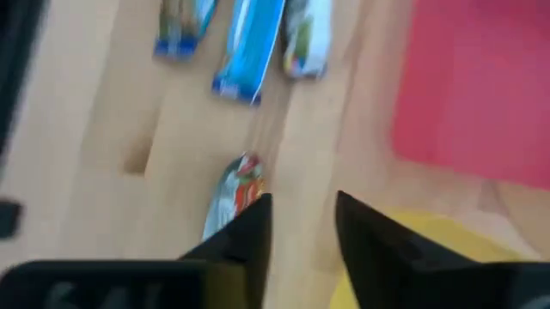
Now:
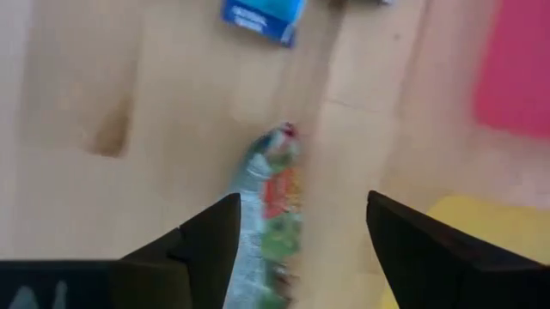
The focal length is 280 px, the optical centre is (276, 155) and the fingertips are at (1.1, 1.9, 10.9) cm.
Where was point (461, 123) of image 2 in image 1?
[382, 156]
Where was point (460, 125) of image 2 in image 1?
[382, 158]
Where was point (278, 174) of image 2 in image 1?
[245, 186]
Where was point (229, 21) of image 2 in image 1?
[215, 91]
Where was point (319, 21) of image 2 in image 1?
[276, 91]
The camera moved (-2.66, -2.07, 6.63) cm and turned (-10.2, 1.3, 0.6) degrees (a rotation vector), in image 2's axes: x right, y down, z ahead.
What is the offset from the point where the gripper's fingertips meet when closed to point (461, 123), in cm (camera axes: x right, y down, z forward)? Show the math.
Match in image 1: (382, 156)
Lens distortion: small
Without the rotation = (382, 156) rotated by (10.2, -1.3, -0.6) degrees = (376, 105)
Shift in x = 376 - 461 = -85 px
Pixels from centre = 376 - 276 = 100 px
Depth = (focal length · move right - pixels from centre · move ahead) / shift = (280 · (-2.66) - 100 · 6.63) / (-85) = (-744.8 - 663) / (-85) = -1407.8 / (-85) = 16.6 cm
Right of the camera = (x - centre x) · depth / focal length = (461 - 276) · 16.6 / 280 = 11.0 cm
Down from the camera = (y - centre y) · depth / focal length = (123 - 155) · 16.6 / 280 = -1.9 cm
From the fingertips = (right, down, depth) - fingertips = (11.0, -1.9, 16.6) - (1.1, 1.9, 10.9) = (9.9, -3.8, 5.7) cm
Would the fingertips close on that exact spot? no
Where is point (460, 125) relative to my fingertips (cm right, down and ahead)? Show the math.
Match in image 1: (382, 158)
Lens distortion: small
Without the rotation = (382, 158) rotated by (10.2, -1.3, -0.6) degrees = (376, 107)
Shift in x = 376 - 460 = -84 px
Pixels from centre = 376 - 276 = 100 px
Depth = (focal length · move right - pixels from centre · move ahead) / shift = (280 · (-2.66) - 100 · 6.63) / (-84) = (-744.8 - 663) / (-84) = -1407.8 / (-84) = 16.8 cm
Right of the camera = (x - centre x) · depth / focal length = (460 - 276) · 16.8 / 280 = 11.0 cm
Down from the camera = (y - centre y) · depth / focal length = (125 - 155) · 16.8 / 280 = -1.8 cm
From the fingertips = (right, down, depth) - fingertips = (11.0, -1.8, 16.8) - (1.1, 1.9, 10.9) = (9.9, -3.7, 5.9) cm
Would the fingertips close on that exact spot? no
